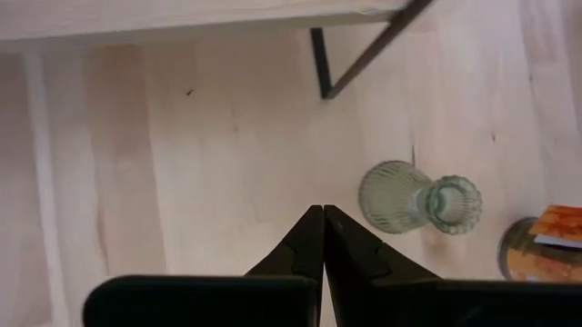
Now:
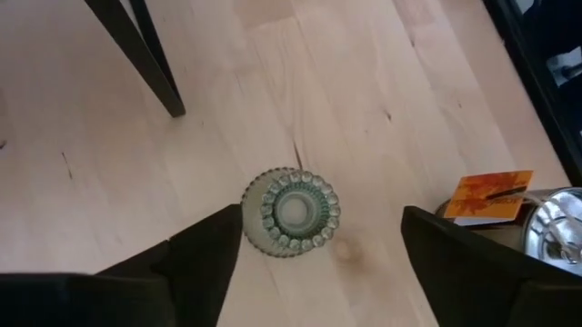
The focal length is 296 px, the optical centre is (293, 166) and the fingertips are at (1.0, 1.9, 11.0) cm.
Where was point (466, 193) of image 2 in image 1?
[555, 219]
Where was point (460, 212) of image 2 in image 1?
[547, 232]
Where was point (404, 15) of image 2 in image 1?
[530, 52]
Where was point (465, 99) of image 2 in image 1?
[561, 138]
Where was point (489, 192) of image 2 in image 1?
[580, 222]
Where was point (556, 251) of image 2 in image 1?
out of view
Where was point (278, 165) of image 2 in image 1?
[398, 158]
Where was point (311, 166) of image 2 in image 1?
[421, 164]
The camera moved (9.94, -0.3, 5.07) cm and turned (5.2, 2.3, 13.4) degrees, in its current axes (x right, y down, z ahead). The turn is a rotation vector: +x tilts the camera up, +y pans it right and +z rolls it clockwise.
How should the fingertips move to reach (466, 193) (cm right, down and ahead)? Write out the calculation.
Match in image 1: (555, 219)
Lens distortion: small
Without the rotation = (555, 219) rotated by (-5.2, -2.3, -13.4) degrees = (545, 185)
Disparity in x = 545 - 466 = 79 px
Pixels from centre = 545 - 293 = 252 px
Depth = (focal length · move right - pixels from centre · move ahead) / disparity = (296 · 9.94 - 252 · 5.07) / 79 = (2942.24 - 1277.64) / 79 = 1664.6 / 79 = 21.1 cm
Right of the camera ≈ 12.6 cm
Down from the camera ≈ 2.0 cm
Offset = (right, down, depth) - fingertips = (12.6, 2.0, 21.1) - (1.0, 1.9, 11.0) = (11.6, 0.1, 10.1) cm
Between the fingers? no
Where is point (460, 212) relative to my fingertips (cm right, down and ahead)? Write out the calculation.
Match in image 1: (547, 232)
Lens distortion: small
Without the rotation = (547, 232) rotated by (-5.2, -2.3, -13.4) degrees = (542, 199)
Disparity in x = 542 - 460 = 82 px
Pixels from centre = 542 - 293 = 249 px
Depth = (focal length · move right - pixels from centre · move ahead) / disparity = (296 · 9.94 - 249 · 5.07) / 82 = (2942.24 - 1262.43) / 82 = 1679.81 / 82 = 20.5 cm
Right of the camera = (x - centre x) · depth / focal length = (460 - 293) · 20.5 / 296 = 11.6 cm
Down from the camera = (y - centre y) · depth / focal length = (212 - 166) · 20.5 / 296 = 3.2 cm
Offset = (right, down, depth) - fingertips = (11.6, 3.2, 20.5) - (1.0, 1.9, 11.0) = (10.6, 1.3, 9.5) cm
Between the fingers? no
